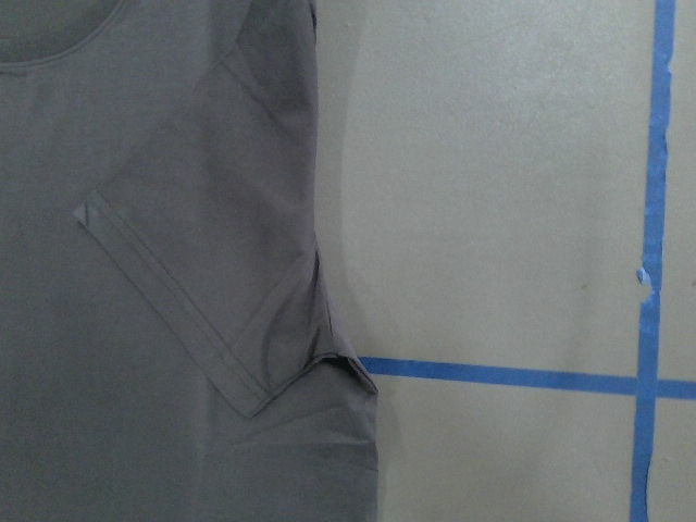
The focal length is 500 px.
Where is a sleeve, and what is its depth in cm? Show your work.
Position in the image: (203, 218)
Endpoints: (92, 235), (312, 198)
Apparent span = sqrt((312 - 92)^2 + (235 - 198)^2) = 223 px
Real span ≈ 14.6 cm
Distance from the camera = focal length * real span / apparent span = 500 * 14.6 / 223 = 32.7 cm
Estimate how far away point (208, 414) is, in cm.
30.6
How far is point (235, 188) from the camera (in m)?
0.310
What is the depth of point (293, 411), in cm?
29.7
